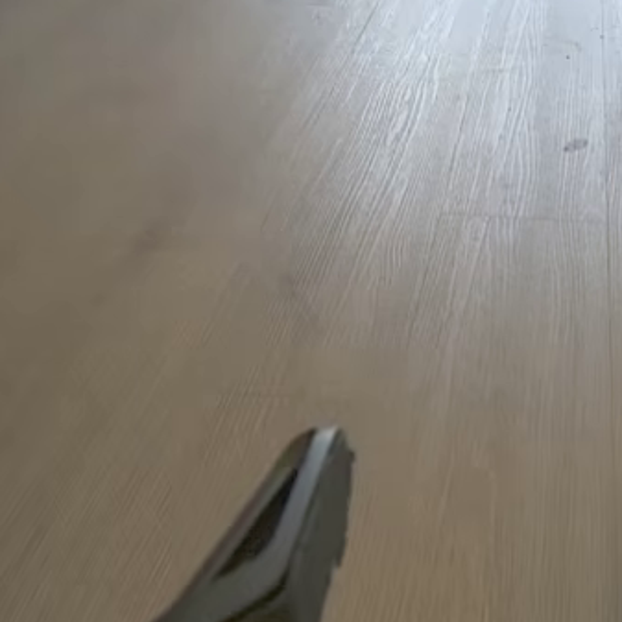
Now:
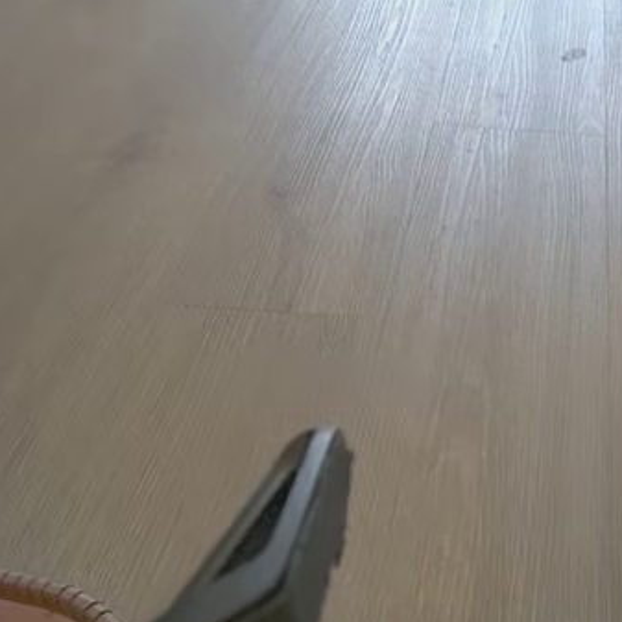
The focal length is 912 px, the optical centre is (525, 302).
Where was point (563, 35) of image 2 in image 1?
[566, 126]
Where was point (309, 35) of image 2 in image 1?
[321, 128]
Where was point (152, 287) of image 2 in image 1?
[167, 375]
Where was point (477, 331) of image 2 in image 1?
[483, 418]
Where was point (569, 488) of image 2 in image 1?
[575, 576]
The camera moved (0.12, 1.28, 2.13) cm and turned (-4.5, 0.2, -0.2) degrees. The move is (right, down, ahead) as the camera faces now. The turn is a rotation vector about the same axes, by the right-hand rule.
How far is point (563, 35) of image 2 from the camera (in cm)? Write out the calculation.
Match in image 1: (566, 126)
Lens distortion: small
With the camera's turn undone = (566, 126) rotated by (4.5, -0.2, 0.2) degrees = (564, 51)
Shift in y = 51 - 35 = 16 px
Pixels from centre = 51 - 302 = -251 px
Depth = (focal length * move down - pixels from centre * move ahead) / shift = (912 * 1.28 - (-251) * 2.13) / 16 = (1167.36 - (-534.63)) / 16 = 1701.99 / 16 = 106.4 cm
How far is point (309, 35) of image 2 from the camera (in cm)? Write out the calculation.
Match in image 1: (321, 128)
Lens distortion: small
With the camera's turn undone = (321, 128) rotated by (4.5, -0.2, 0.2) degrees = (315, 52)
Shift in y = 52 - 35 = 17 px
Pixels from centre = 52 - 302 = -250 px
Depth = (focal length * move down - pixels from centre * move ahead) / shift = (912 * 1.28 - (-250) * 2.13) / 17 = (1167.36 - (-532.5)) / 17 = 1699.86 / 17 = 100.0 cm
